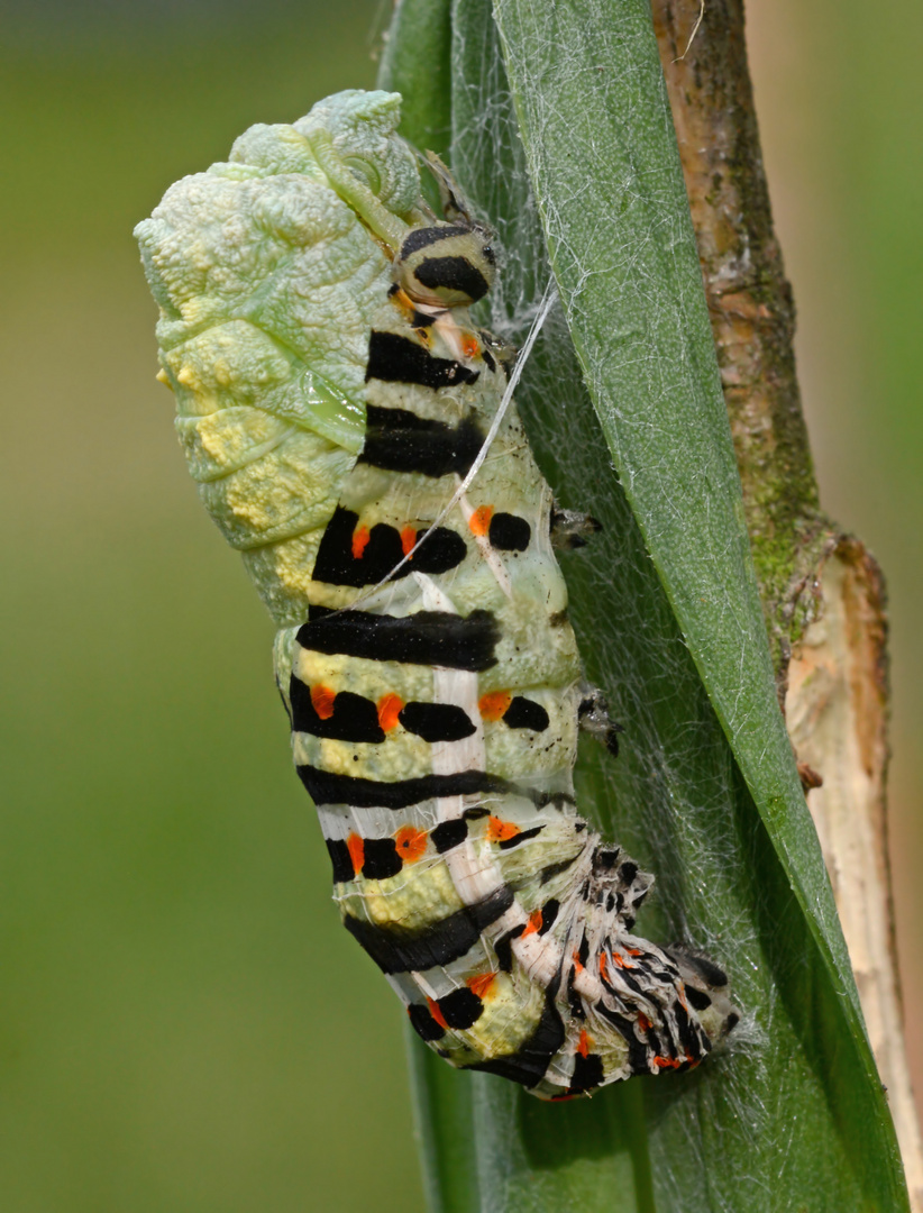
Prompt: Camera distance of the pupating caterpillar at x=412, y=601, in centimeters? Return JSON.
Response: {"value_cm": 5.0}

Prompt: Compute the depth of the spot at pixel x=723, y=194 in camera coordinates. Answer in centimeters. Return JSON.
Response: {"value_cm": 5.0}

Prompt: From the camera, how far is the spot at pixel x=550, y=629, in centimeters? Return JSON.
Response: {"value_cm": 5.1}

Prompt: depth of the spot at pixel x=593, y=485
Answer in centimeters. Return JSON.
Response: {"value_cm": 5.2}

